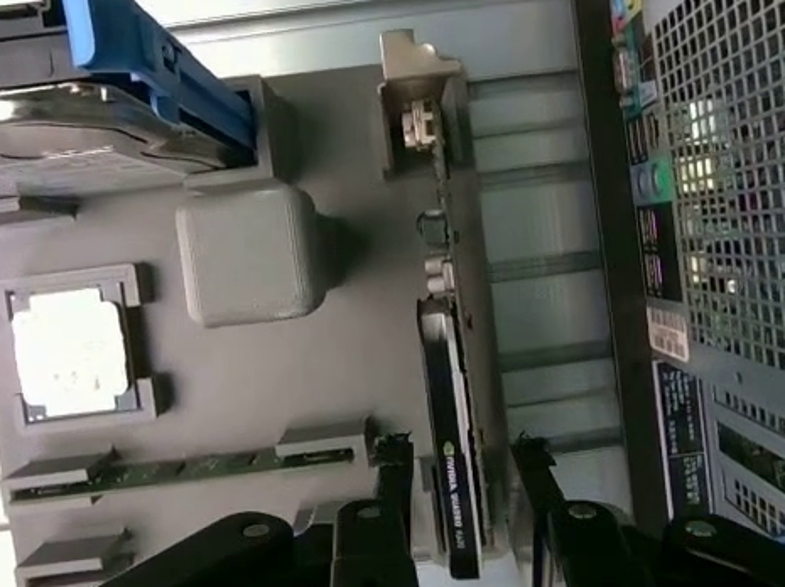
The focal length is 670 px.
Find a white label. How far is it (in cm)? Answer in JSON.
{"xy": [669, 333], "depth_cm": 25.2}
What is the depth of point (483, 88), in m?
0.287
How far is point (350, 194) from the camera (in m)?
0.280
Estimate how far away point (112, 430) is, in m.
0.282
